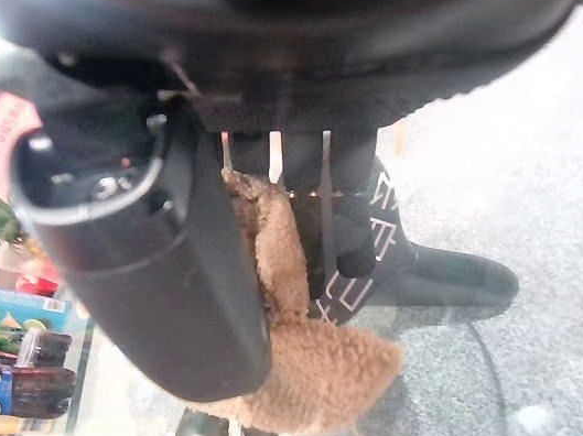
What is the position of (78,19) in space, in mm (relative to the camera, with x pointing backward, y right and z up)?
(-41, -27, 26)

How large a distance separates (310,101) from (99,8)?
3.7cm

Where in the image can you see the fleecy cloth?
(291, 356)

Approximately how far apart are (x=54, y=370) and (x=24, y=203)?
52.5 cm

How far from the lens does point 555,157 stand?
0.46 m

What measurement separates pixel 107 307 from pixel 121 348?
14 mm

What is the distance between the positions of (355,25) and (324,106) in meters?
0.02

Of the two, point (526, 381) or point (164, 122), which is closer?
point (164, 122)

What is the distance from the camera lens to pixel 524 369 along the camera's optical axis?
1.327 ft

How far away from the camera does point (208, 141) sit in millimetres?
65

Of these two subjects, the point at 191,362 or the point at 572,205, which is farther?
the point at 572,205

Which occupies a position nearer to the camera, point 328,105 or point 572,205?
point 328,105

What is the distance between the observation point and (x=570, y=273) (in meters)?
0.41

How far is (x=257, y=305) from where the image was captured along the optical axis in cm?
8.2

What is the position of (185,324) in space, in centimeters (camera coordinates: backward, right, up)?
(-6.8, -2.2, -2.2)

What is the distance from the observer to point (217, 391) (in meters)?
0.08

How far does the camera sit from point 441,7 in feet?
0.15

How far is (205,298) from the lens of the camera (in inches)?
2.59
